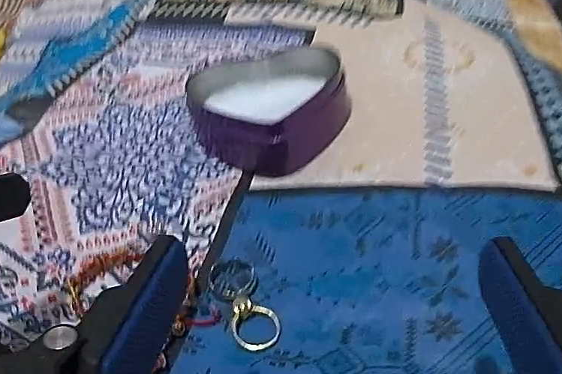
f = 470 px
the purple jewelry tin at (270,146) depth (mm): 239
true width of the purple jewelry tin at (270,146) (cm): 9
